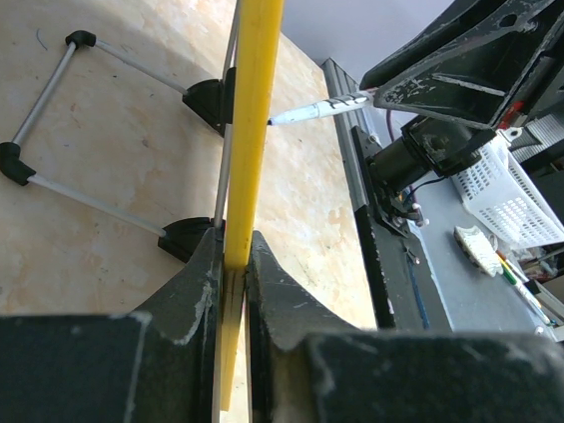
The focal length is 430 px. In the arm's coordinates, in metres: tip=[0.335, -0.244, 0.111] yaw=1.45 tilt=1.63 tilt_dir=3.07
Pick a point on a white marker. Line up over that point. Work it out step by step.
White marker: pixel (357, 100)
Where the gripper would land: (104, 342)
Offset right in the picture ≈ 0.075 m
Offset up in the picture ≈ 0.125 m
Picture right, in the arm's axes = (cos(yaw), sin(yaw)) = (cos(1.45), sin(1.45)) = (0.121, 0.993)
Picture up, in the arm's axes = (-sin(yaw), cos(yaw)) = (-0.993, 0.121)
Move = offset right × picture right + offset up × picture up = 0.075 × (0.121, 0.993) + 0.125 × (-0.993, 0.121) = (-0.115, 0.090) m
Target = tip + move = (0.335, -0.244) + (-0.115, 0.090) = (0.220, -0.154) m
Length of the move = √((-0.115)² + 0.090²) = 0.146 m
Lined up before the move (within 0.02 m)? 0.146 ≥ 0.02, so no
